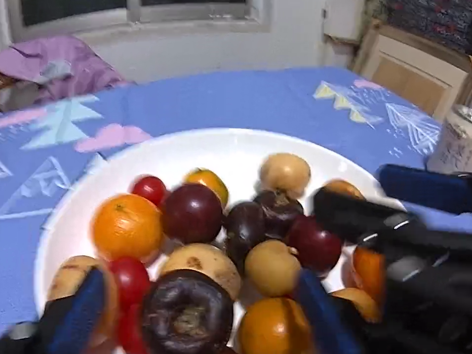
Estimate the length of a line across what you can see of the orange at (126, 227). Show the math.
Actual span ≈ 4.3 cm
Endpoints: (91, 226), (161, 229)
Span in the image = sqrt((161 - 91)^2 + (229 - 226)^2) = 70 px
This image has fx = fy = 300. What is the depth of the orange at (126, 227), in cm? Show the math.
Depth = focal length * actual span / span in the image = 300 * 4.3 / 70 = 18.4 cm
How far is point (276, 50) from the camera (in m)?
1.263
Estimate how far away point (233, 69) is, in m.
1.276
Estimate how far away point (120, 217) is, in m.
0.173
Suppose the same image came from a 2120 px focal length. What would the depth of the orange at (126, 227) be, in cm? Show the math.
Depth = focal length * actual span / span in the image = 2120 * 4.3 / 70 = 130.2 cm
